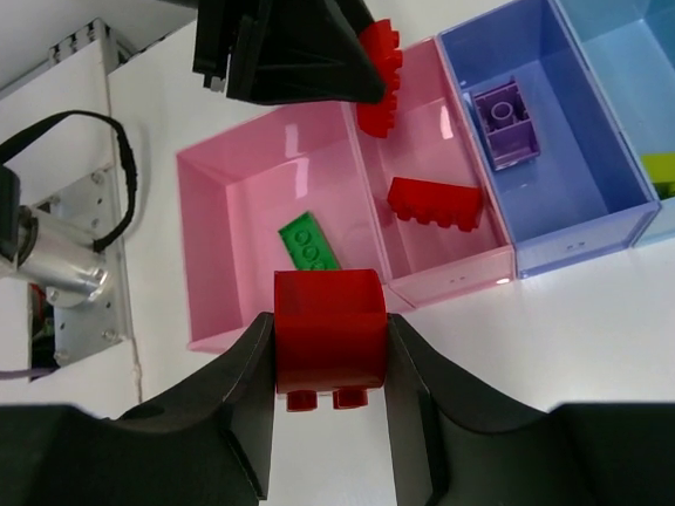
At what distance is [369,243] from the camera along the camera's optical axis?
36.5 centimetres

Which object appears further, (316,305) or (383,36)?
(383,36)

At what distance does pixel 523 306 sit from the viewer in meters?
0.314

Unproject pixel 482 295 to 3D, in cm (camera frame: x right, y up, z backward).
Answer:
(10.3, -3.0, -32.7)

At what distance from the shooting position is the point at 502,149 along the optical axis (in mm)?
319

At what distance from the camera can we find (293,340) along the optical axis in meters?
0.126

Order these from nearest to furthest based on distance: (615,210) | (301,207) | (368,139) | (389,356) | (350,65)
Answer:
1. (389,356)
2. (350,65)
3. (615,210)
4. (368,139)
5. (301,207)

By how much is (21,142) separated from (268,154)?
21.3cm

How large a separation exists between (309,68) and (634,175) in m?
0.183

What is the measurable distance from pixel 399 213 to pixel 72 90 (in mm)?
468

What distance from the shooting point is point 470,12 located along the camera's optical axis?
39.8 cm

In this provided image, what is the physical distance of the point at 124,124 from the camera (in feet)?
1.717

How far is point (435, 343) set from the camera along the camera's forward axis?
329 mm

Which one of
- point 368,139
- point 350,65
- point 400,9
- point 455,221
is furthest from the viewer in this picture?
point 400,9

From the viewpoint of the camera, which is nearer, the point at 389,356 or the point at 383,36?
the point at 389,356

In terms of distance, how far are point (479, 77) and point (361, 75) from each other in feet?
0.549

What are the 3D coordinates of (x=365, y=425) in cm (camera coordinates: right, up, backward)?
(2.0, -12.4, -32.9)

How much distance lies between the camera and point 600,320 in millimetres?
294

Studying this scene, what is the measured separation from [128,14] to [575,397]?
2.228 feet

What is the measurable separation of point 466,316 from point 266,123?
212 millimetres

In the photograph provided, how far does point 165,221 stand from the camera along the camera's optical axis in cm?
45.6

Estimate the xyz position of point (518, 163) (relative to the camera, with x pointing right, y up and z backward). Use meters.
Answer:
(0.134, 0.066, -0.340)

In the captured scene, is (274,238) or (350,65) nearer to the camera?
(350,65)
